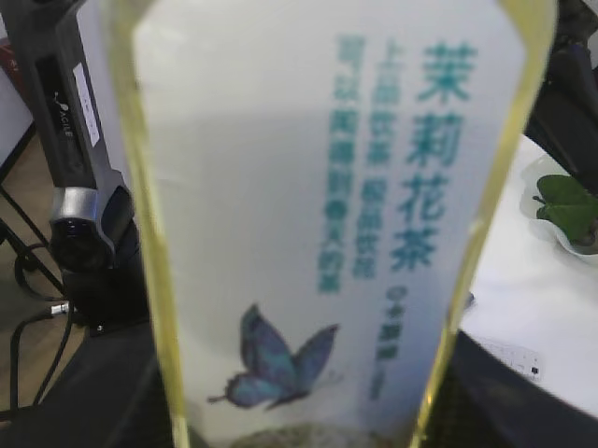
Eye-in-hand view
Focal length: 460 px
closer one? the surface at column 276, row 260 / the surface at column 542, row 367 the surface at column 276, row 260
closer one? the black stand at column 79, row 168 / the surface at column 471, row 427 the surface at column 471, row 427
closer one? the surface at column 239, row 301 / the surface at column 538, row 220 the surface at column 239, row 301
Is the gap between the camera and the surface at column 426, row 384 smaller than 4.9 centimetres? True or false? false
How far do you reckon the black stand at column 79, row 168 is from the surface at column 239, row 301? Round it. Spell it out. forty centimetres
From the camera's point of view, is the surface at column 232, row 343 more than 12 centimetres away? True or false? false
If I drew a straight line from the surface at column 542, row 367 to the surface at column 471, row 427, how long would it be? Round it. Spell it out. forty-three centimetres
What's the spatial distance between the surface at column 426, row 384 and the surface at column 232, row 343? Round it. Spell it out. three centimetres
